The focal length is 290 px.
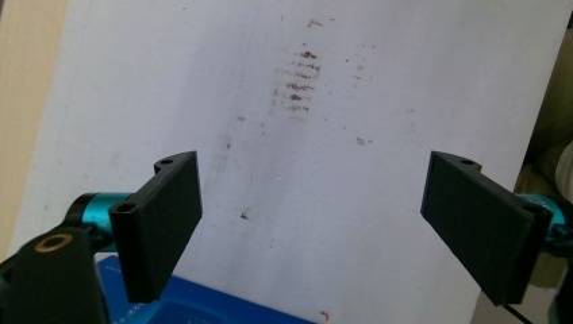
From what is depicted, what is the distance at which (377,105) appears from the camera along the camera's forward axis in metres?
0.30

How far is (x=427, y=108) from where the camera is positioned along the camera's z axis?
11.69 inches

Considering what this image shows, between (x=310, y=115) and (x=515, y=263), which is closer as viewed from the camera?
(x=515, y=263)

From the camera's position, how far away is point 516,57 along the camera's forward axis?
29.1 centimetres

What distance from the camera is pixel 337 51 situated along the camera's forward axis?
30.0cm

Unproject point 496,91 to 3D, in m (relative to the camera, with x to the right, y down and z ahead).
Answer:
(0.211, -0.072, 0.293)

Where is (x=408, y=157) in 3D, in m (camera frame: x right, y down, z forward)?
(0.125, -0.005, 0.300)

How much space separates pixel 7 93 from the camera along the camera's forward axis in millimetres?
325

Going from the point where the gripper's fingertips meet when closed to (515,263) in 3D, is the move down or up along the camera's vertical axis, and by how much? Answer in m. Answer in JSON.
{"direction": "down", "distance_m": 0.016}

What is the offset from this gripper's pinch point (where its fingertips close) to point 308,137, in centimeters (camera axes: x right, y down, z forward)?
(1.3, -3.3, 19.1)

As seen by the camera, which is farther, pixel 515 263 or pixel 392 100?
pixel 392 100

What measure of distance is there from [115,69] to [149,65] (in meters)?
0.04

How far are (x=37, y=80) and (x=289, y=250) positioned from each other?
333 millimetres

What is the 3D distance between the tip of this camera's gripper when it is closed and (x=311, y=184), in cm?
19.4

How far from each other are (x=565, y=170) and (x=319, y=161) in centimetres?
35.5

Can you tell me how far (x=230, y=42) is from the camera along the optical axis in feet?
1.00

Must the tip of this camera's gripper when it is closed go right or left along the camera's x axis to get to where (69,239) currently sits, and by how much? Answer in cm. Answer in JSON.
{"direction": "left", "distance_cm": 5.7}

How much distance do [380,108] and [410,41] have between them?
7.4 centimetres

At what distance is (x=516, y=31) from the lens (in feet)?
0.95

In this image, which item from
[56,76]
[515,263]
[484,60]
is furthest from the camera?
[56,76]

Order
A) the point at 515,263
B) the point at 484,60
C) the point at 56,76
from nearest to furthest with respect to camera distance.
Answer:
the point at 515,263, the point at 484,60, the point at 56,76

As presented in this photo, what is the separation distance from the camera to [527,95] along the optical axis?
11.47 inches

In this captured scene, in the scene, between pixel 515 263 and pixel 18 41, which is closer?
pixel 515 263

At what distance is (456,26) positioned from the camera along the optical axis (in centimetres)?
29.3

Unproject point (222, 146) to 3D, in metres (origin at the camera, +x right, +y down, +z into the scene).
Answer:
(-0.068, -0.017, 0.310)

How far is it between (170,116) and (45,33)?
16.9 cm

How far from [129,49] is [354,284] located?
34.7cm
